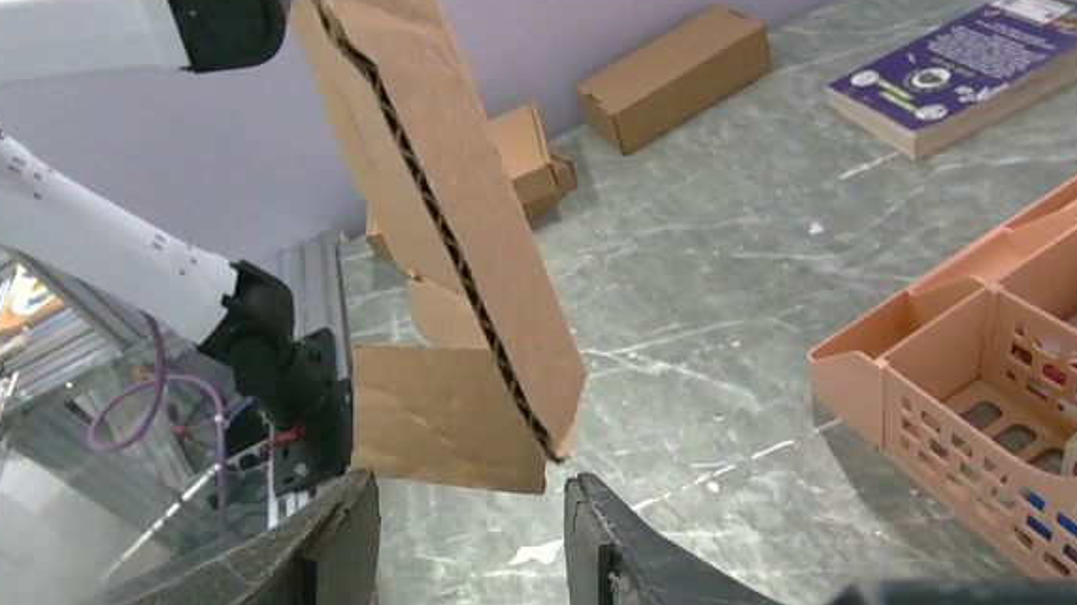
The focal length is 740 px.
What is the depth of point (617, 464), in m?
0.550
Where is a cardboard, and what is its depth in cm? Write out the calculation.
Pixel: (715, 55)
Endpoints: (590, 127), (762, 26)
Apparent span = sqrt((762 - 590)^2 + (127 - 26)^2) = 199 px
Physical span ≈ 19.9 cm
Distance = focal length * physical span / apparent span = 740 * 19.9 / 199 = 74.0 cm
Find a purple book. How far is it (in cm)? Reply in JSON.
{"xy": [949, 70], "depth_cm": 64.8}
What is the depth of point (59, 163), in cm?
80.2
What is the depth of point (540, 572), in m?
0.519
